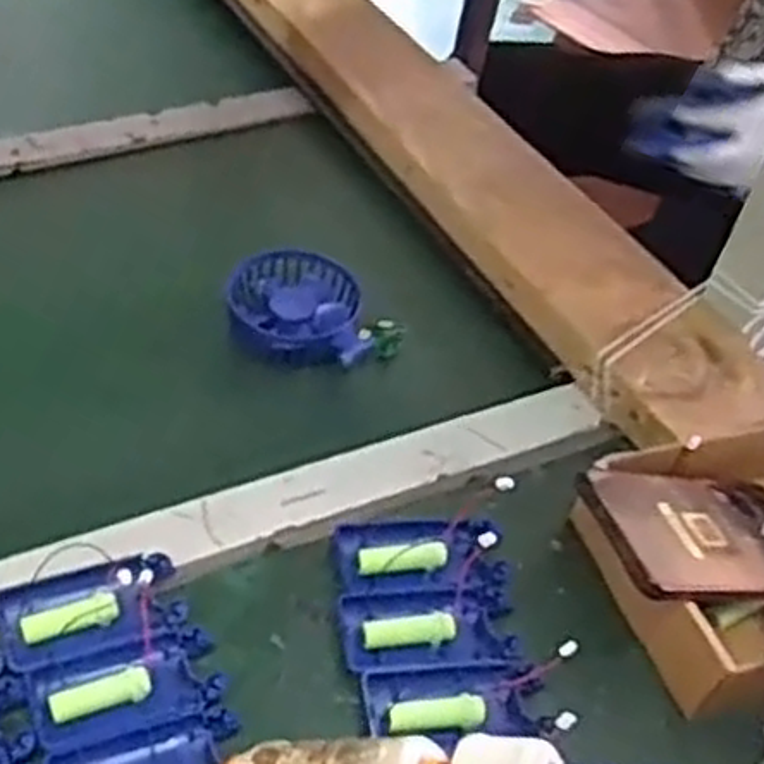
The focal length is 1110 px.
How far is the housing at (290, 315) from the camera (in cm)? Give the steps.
Edge pixels: (225, 306), (361, 306)
Physical span ≈ 9.2 cm
Span in the image = 361 - 225 = 136 px
Distance from the camera = focal length * physical span / span in the image = 1110 * 9.2 / 136 = 75.1 cm
